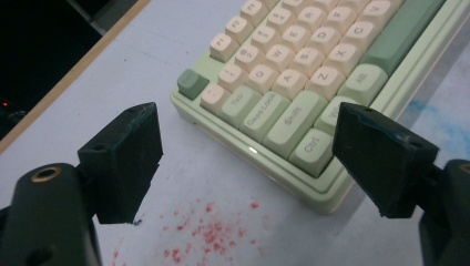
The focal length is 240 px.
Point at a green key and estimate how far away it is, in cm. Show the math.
Pixel: (193, 82)
Edge pixels: (183, 95), (197, 73)
Apparent span = √((197 - 183)² + (95 - 73)²) = 26 px
Actual span ≈ 1.9 cm
Depth = focal length × actual span / apparent span = 240 × 1.9 / 26 = 17.5 cm
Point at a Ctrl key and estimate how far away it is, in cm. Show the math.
Pixel: (312, 155)
Edge pixels: (302, 169), (326, 134)
Apparent span = √((326 - 302)² + (169 - 134)²) = 42 px
Actual span ≈ 2.1 cm
Depth = focal length × actual span / apparent span = 240 × 2.1 / 42 = 12.0 cm
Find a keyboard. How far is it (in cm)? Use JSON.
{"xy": [303, 55], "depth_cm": 15.2}
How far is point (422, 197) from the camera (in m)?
0.070
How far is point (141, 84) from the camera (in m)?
0.269
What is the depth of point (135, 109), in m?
0.096
